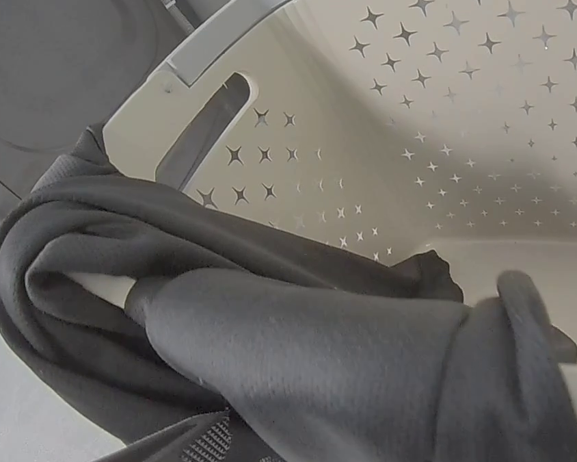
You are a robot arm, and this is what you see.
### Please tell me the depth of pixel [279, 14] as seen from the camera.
25.7 cm.

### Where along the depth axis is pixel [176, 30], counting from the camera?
51.3 cm.

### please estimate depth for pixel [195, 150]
50.8 cm.

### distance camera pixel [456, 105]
26.8 cm.

